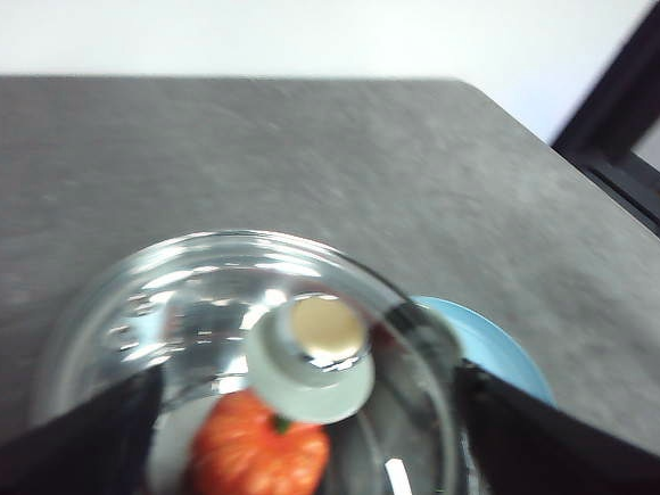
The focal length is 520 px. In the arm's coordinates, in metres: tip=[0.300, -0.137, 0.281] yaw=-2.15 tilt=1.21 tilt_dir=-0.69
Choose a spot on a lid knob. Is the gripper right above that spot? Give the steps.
Lid knob: at (312, 356)
Spot straight below the gripper: below the picture
Error right in the picture ≈ 0.022 m
Error up in the picture ≈ 0.066 m
Picture right, in the arm's axes = (cos(yaw), sin(yaw)) = (cos(-2.15), sin(-2.15)) = (-0.547, -0.837)
Picture up, in the arm's axes = (-sin(yaw), cos(yaw)) = (0.837, -0.547)
Move = error right · picture right + error up · picture up = 0.022 · (-0.547, -0.837) + 0.066 · (0.837, -0.547) = (0.043, -0.055) m
New position = tip + move = (0.300, -0.137) + (0.043, -0.055) = (0.343, -0.192) m
Distance to move = √(0.043² + (-0.055)²) = 0.070 m
Lined up (within 0.02 m)? 0.070 ≥ 0.02, so no
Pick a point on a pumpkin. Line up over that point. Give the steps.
Pumpkin: at (257, 458)
Spot straight below the gripper: below the picture
Error right in the picture ≈ 0.014 m
Error up in the picture ≈ 0.056 m
Picture right, in the arm's axes = (cos(yaw), sin(yaw)) = (cos(-2.15), sin(-2.15)) = (-0.547, -0.837)
Picture up, in the arm's axes = (-sin(yaw), cos(yaw)) = (0.837, -0.547)
Move = error right · picture right + error up · picture up = 0.014 · (-0.547, -0.837) + 0.056 · (0.837, -0.547) = (0.039, -0.042) m
New position = tip + move = (0.300, -0.137) + (0.039, -0.042) = (0.339, -0.179) m
Distance to move = √(0.039² + (-0.042)²) = 0.057 m
Lined up before moving (within 0.02 m)? 0.057 ≥ 0.02, so no
